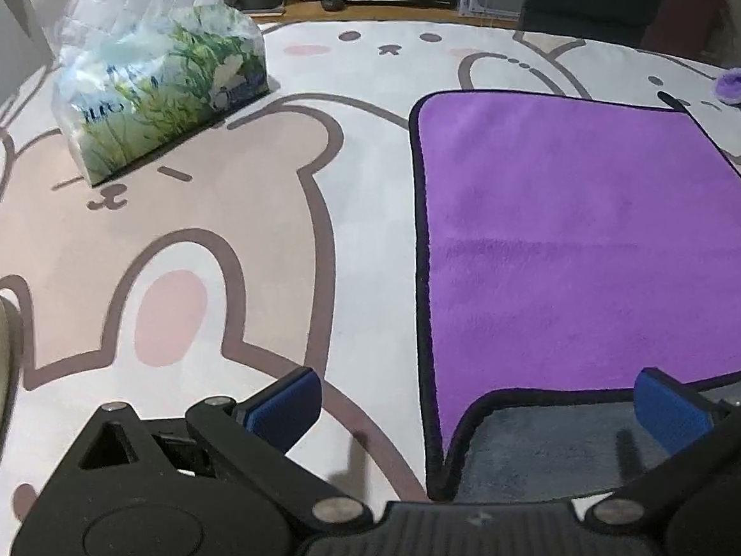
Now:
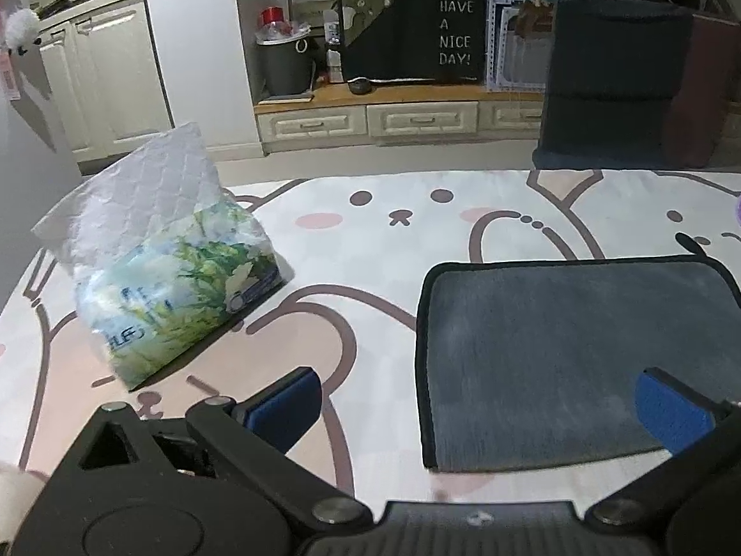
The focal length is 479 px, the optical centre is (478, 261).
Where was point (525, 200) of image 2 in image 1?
[511, 49]
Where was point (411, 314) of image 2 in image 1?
[402, 116]
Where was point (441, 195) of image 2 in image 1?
[430, 37]
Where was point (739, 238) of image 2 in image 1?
[717, 107]
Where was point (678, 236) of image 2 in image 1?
[660, 94]
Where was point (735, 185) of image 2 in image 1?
[711, 72]
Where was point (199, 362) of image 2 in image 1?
[173, 154]
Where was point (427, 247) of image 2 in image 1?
[417, 72]
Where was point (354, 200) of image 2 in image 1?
[343, 37]
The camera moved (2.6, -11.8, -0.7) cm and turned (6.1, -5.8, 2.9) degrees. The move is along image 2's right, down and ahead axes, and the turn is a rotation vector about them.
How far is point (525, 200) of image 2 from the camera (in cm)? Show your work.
Same point in image 1: (511, 49)
Lens distortion: too large to triangulate
Depth ≈ 51.7 cm
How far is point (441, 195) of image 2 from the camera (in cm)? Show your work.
Same point in image 1: (430, 37)
Lens distortion: too large to triangulate
Depth ≈ 51.5 cm
